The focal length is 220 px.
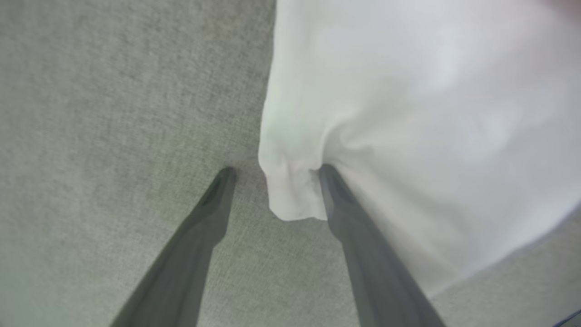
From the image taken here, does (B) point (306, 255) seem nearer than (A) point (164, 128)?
No

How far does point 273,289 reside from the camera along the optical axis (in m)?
0.113

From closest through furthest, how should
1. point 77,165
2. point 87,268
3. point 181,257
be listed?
point 181,257
point 77,165
point 87,268

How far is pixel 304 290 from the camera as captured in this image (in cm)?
11.2

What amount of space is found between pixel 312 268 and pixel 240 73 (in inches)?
3.53

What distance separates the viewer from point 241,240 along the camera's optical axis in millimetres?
100

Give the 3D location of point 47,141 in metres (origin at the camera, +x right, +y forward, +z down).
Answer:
(-0.101, 0.089, -0.007)

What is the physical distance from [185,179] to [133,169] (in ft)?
0.072

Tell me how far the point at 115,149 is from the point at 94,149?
1.0 cm

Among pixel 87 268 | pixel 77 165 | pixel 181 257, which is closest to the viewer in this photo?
pixel 181 257

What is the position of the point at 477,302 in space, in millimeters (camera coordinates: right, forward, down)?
(105, 116, 80)

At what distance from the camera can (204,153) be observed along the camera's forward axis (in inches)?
3.25

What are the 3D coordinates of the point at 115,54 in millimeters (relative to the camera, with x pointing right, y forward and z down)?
(-56, 70, -34)

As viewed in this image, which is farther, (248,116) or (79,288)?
(79,288)

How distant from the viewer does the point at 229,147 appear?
82 mm

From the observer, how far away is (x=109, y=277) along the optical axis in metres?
0.125

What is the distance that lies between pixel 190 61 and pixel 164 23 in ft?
0.041

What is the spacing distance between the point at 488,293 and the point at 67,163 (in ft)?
0.705

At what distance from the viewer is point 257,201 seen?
0.306 feet

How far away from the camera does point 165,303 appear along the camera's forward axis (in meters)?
0.054

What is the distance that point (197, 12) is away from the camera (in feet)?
0.207

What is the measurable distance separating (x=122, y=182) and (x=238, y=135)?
0.186 ft
